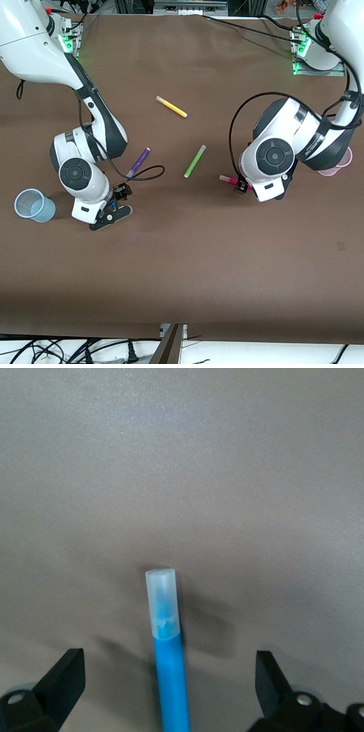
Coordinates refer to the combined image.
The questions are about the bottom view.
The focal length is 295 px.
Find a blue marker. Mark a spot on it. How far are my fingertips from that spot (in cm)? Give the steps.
Where the fingertips would meet: at (173, 657), depth: about 16.4 cm
Blue marker: at (168, 664), depth: about 16.1 cm
Forward = object depth - fingertip depth = 16.1 - 16.4 = -0.3 cm
Right of the fingertips: about -0.3 cm
Down from the fingertips: about 0.2 cm
Distance = sqrt(forward^2 + right^2 + down^2) = sqrt((-0.3)^2 + (-0.3)^2 + 0.2^2) = 0.5 cm
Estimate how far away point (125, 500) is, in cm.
15.5
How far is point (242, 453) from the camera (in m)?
0.15
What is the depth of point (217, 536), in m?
0.16
